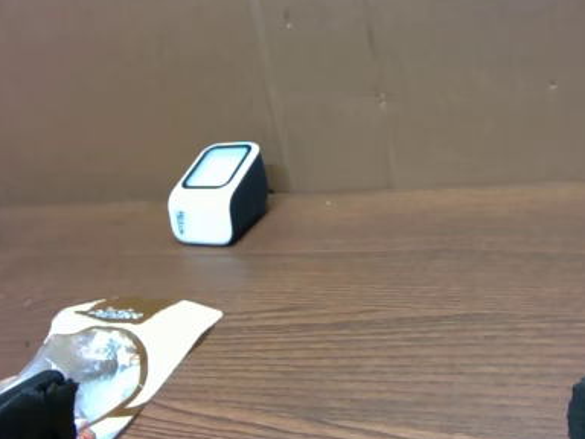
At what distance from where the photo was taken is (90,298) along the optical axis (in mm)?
550

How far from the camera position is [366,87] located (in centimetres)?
59.6

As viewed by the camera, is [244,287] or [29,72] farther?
[29,72]

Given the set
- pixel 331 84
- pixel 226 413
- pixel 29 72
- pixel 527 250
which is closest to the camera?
pixel 226 413

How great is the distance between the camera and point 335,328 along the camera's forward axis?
409 mm

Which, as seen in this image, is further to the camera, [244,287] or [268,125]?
[268,125]

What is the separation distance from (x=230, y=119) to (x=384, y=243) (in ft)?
0.981

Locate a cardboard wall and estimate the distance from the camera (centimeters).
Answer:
[462,51], 53.6 centimeters

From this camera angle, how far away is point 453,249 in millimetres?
479

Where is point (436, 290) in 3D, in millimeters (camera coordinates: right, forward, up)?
(126, 423, -62)

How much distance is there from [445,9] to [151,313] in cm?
43.1

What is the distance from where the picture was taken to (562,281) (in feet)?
1.295

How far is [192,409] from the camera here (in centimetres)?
36.4

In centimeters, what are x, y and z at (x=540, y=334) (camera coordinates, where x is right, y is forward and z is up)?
(18.2, 34.8, -8.4)

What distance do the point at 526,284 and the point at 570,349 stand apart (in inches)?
3.32

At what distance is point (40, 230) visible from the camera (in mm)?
777

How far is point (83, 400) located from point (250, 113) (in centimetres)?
42.0

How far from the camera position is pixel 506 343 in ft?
1.142
